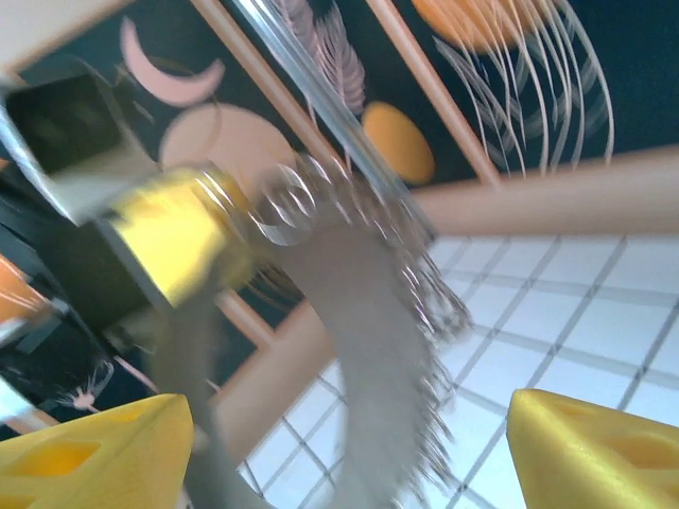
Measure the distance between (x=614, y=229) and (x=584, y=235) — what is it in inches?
1.74

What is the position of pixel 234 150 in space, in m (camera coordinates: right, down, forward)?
(-0.198, -0.207, 0.794)

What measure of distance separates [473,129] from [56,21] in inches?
26.82

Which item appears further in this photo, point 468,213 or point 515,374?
point 468,213

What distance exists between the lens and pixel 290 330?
851mm

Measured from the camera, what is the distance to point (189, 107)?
0.75 m

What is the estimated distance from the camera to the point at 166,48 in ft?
2.40

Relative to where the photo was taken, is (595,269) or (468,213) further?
(468,213)

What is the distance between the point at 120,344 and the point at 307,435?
0.57 m

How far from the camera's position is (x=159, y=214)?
151 mm

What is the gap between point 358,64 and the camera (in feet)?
2.41

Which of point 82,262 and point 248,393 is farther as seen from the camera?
point 248,393

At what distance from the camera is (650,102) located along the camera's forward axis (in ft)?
1.49

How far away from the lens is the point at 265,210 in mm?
148

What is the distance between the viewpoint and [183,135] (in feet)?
2.46

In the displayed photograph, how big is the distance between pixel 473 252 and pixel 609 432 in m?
0.76

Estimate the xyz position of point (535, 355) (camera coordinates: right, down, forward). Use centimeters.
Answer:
(24.9, 12.3, 53.0)
